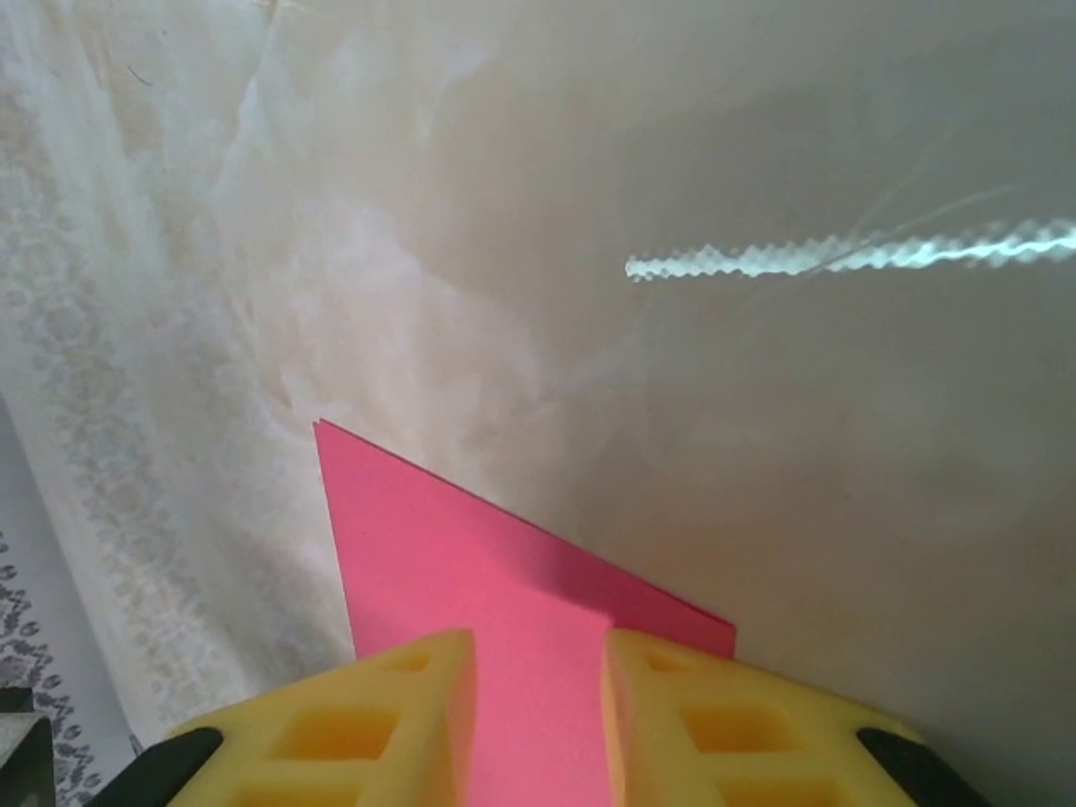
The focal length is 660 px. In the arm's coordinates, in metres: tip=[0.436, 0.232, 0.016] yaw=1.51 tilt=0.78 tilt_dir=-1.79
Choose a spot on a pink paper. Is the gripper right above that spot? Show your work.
Pink paper: pixel (434, 559)
Going straight down, the gripper lands at: (575, 636)
Gap right in the picture ≈ -0.034 m
Gap up in the picture ≈ -0.001 m
Picture right, in the arm's axes = (cos(yaw), sin(yaw)) = (cos(1.51), sin(1.51)) = (0.061, 0.998)
Picture up, in the arm's axes = (-sin(yaw), cos(yaw)) = (-0.998, 0.061)
Move = gap right × picture right + gap up × picture up = -0.034 × (0.061, 0.998) + (-0.001) × (-0.998, 0.061) = (-0.001, -0.034) m
New position = tip + move = (0.436, 0.232) + (-0.001, -0.034) = (0.435, 0.198) m
Distance to move = √((-0.001)² + (-0.034)²) = 0.034 m
Lined up (within 0.02 m)? 0.034 ≥ 0.02, so no
